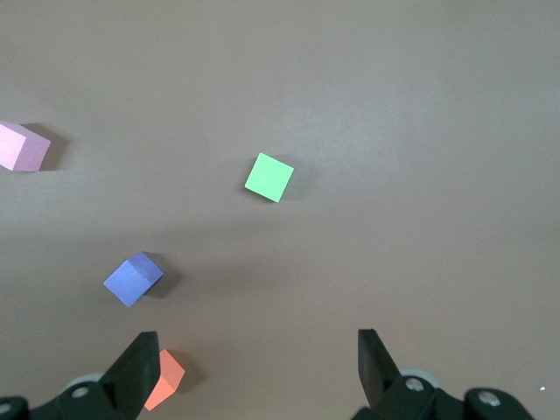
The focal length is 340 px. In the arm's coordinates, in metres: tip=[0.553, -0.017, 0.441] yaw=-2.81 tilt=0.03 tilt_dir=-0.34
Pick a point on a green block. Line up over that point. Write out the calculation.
Green block: pixel (269, 178)
Spot straight below the gripper: (279, 220)
Error right in the image ~ -0.012 m
Error up in the image ~ 0.075 m
Image right, in the arm's axes = (cos(yaw), sin(yaw)) = (cos(-2.81), sin(-2.81)) = (-0.946, -0.326)
Image up, in the arm's axes = (-sin(yaw), cos(yaw)) = (0.326, -0.946)
Move = error right * image right + error up * image up = -0.012 * (-0.946, -0.326) + 0.075 * (0.326, -0.946) = (0.036, -0.067) m
New position = tip + move = (0.553, -0.017) + (0.036, -0.067) = (0.589, -0.084) m
Distance to move = sqrt(0.036**2 + (-0.067)**2) = 0.076 m
Lined up to begin with (within 0.02 m)? 0.076 >= 0.02, so no
